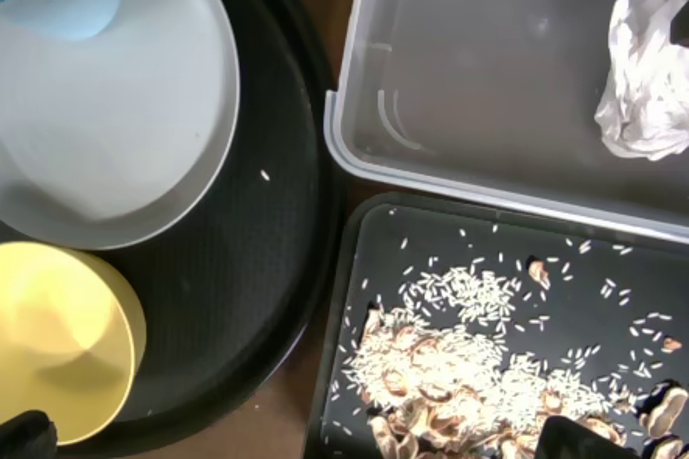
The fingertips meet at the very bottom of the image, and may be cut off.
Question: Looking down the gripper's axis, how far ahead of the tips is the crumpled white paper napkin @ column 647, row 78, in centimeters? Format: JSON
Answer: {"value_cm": 16.9}

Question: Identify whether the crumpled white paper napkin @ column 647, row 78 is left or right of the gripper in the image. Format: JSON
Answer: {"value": "right"}

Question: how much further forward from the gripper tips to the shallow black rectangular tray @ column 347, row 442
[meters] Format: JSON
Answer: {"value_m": 0.172}

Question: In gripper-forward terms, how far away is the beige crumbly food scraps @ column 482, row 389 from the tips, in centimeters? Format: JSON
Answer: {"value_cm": 17.3}

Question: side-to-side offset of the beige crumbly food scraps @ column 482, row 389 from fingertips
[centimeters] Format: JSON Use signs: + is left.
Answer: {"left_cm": -11.4}

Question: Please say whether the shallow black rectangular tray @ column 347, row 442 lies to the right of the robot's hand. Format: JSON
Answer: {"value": true}

